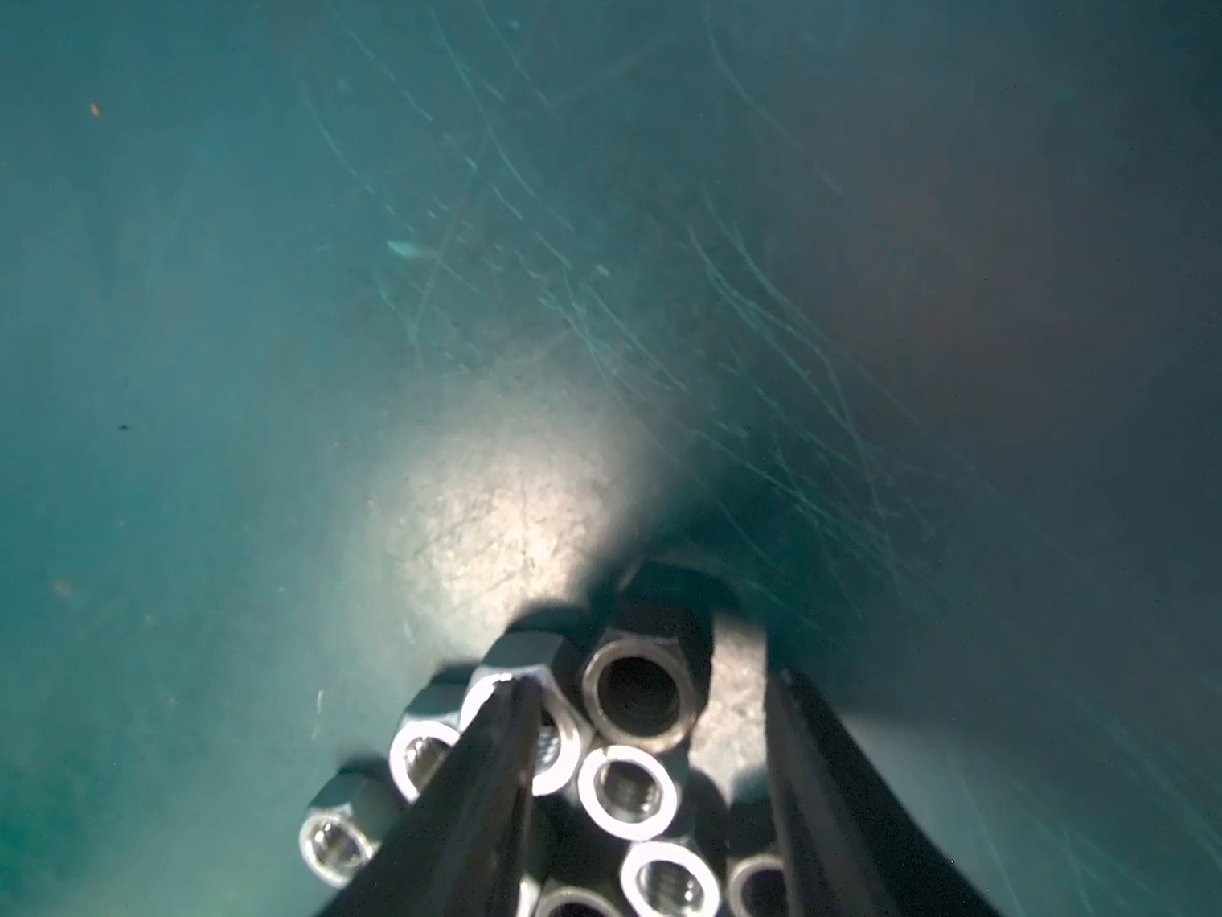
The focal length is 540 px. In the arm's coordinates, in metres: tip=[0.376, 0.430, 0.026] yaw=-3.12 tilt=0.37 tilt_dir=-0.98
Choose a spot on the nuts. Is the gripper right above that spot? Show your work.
Nuts: pixel (636, 697)
Where the gripper would land: (638, 731)
Gap right in the image ≈ -0.001 m
Gap up in the image ≈ 0.005 m
Image right, in the arm's axes = (cos(yaw), sin(yaw)) = (cos(-3.12), sin(-3.12)) = (-1.000, -0.022)
Image up, in the arm's axes = (-sin(yaw), cos(yaw)) = (0.022, -1.000)
Move = gap right * image right + gap up * image up = -0.001 * (-1.000, -0.022) + 0.005 * (0.022, -1.000) = (0.001, -0.005) m
Goal = tip + move = (0.376, 0.430) + (0.001, -0.005) = (0.377, 0.425) m
Length of the move = sqrt(0.001^2 + (-0.005)^2) = 0.005 m
Lined up (within 0.02 m)? 0.005 < 0.02, so yes
